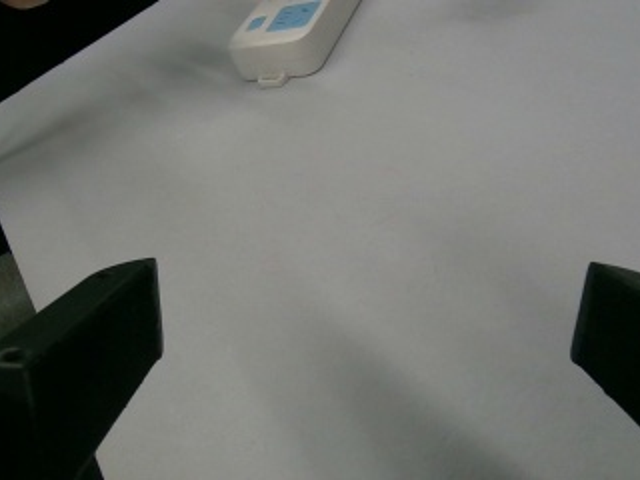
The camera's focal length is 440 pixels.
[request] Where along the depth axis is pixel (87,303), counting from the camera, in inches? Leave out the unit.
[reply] 3.0
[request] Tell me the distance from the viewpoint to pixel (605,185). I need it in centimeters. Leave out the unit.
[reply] 17.7
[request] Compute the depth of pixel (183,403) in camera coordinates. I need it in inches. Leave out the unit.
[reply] 7.2
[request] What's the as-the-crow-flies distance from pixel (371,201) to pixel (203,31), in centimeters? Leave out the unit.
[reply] 32.1
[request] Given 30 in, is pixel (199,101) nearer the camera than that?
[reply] yes
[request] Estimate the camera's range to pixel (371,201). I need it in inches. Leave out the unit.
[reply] 8.5
